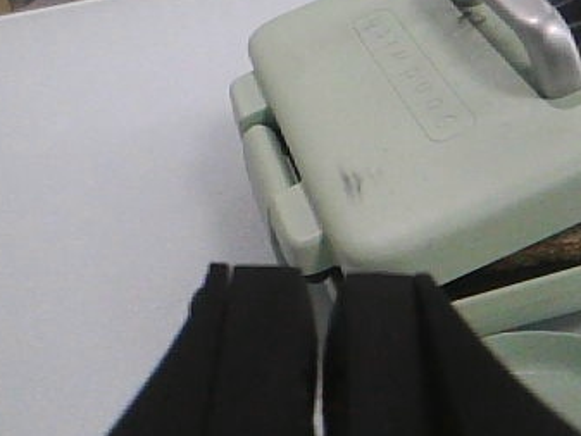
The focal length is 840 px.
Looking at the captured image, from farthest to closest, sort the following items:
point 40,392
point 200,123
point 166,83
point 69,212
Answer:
1. point 166,83
2. point 200,123
3. point 69,212
4. point 40,392

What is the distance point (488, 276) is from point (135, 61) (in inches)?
17.64

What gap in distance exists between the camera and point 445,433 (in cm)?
8.5

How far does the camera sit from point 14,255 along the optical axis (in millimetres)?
578

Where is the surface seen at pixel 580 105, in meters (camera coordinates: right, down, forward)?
(0.143, -0.055, 0.409)

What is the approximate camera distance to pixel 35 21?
2.785 ft

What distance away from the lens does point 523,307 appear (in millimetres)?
431

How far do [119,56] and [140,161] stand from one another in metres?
0.17

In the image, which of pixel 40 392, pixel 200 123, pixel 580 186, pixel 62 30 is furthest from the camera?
pixel 62 30

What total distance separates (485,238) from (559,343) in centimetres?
8.2

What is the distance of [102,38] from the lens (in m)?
0.80

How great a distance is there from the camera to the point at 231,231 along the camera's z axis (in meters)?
0.57

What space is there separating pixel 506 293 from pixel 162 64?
1.428 ft

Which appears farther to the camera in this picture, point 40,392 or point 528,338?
point 40,392

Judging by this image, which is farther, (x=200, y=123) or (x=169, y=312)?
(x=200, y=123)

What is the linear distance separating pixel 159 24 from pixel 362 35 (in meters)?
0.35

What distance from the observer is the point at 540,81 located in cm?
41.9

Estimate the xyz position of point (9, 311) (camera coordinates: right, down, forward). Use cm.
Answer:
(-17.1, 5.6, 53.8)

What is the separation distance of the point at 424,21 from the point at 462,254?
173 mm

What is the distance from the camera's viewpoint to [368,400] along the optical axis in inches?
3.62

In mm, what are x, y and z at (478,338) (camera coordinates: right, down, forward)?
(21, 13, 96)

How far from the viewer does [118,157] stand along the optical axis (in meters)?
0.65

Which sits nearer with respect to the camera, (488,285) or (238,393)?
(238,393)
